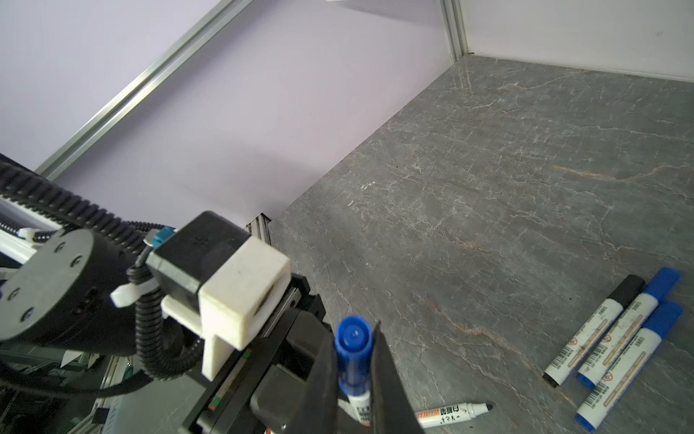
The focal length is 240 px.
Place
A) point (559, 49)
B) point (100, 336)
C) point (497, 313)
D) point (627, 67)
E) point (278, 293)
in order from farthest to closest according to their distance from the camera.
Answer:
point (559, 49)
point (627, 67)
point (497, 313)
point (100, 336)
point (278, 293)

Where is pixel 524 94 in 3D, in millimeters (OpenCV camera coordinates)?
(337, -208, 473)

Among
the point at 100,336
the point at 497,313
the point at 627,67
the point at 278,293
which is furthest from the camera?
the point at 627,67

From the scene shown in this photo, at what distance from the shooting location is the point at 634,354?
220 mm

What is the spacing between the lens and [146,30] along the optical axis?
0.450 meters

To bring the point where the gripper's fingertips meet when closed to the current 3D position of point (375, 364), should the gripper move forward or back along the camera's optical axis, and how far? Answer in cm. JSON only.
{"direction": "back", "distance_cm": 2.1}

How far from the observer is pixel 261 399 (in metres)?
0.124

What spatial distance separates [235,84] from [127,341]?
1.761ft

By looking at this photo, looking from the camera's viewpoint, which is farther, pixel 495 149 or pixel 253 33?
pixel 253 33

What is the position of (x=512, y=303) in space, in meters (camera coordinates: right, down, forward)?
(0.196, 0.108, 0.298)

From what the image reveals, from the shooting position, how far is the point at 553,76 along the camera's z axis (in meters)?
0.461

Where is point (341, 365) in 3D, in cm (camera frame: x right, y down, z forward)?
(-0.3, 4.9, 8.2)

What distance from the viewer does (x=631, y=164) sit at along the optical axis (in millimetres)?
314

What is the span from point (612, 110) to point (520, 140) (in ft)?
0.389

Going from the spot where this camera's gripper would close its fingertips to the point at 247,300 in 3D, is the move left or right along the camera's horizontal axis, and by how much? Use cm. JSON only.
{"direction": "left", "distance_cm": 3.7}

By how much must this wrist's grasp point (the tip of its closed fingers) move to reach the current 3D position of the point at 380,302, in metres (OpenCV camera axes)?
(0.047, 0.089, 0.292)

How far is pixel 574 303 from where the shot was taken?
0.882 feet

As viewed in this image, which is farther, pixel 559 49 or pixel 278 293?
pixel 559 49

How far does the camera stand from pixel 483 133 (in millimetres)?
471

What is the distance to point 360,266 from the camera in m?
0.444

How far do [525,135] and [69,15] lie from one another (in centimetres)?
79.9

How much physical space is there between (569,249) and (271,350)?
353 millimetres

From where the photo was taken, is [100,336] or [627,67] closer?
[100,336]

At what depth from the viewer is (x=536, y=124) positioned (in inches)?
16.59

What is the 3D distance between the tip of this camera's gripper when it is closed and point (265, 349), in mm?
73

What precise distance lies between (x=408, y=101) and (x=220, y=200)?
59.6 centimetres

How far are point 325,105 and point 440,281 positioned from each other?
49.3cm
